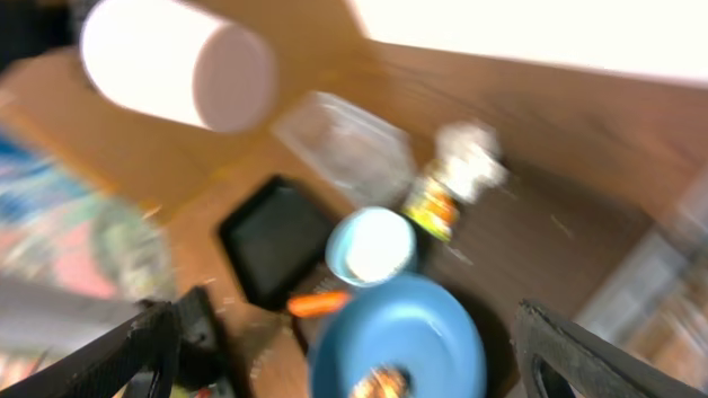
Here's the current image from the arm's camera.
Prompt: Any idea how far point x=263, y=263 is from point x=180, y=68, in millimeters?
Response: 532 millimeters

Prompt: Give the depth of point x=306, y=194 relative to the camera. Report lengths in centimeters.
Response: 74.4 centimeters

